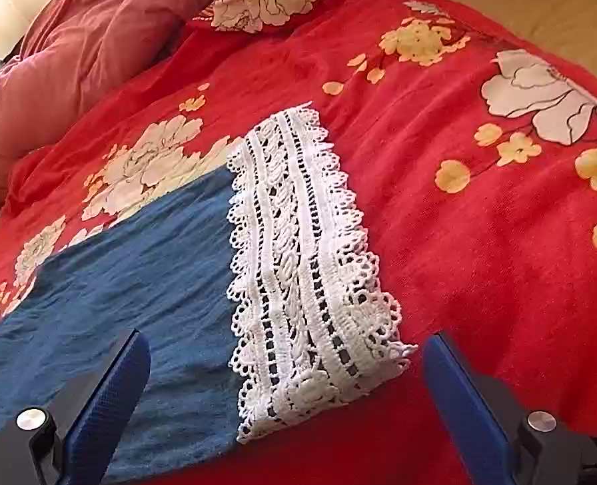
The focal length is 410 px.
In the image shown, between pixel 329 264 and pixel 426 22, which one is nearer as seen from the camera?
pixel 329 264

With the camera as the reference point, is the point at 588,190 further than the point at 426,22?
No

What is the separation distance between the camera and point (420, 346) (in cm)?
13.2

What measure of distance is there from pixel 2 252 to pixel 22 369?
1.317 feet

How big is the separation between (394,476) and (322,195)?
122 millimetres

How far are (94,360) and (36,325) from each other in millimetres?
108

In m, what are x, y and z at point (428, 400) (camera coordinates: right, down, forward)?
(0.043, 0.052, 0.122)

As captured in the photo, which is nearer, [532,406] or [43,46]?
[532,406]

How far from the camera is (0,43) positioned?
1.876 metres

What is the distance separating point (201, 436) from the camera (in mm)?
146

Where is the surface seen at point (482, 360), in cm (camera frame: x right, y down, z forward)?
(6.0, 3.9, 12.0)

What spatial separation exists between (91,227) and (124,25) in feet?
1.222

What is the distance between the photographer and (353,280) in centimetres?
13.8

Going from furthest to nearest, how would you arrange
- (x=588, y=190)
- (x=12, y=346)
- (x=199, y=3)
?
(x=199, y=3)
(x=12, y=346)
(x=588, y=190)

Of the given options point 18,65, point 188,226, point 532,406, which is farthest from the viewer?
point 18,65

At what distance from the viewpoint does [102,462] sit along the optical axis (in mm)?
76

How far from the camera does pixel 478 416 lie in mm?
78

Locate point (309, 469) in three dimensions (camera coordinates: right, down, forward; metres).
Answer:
(0.004, 0.080, 0.128)

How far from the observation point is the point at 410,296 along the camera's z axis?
0.144 meters

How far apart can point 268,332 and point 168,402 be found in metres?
0.060

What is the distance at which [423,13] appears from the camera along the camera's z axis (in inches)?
13.01

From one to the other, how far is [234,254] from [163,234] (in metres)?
0.076

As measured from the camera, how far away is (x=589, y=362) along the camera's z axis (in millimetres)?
101
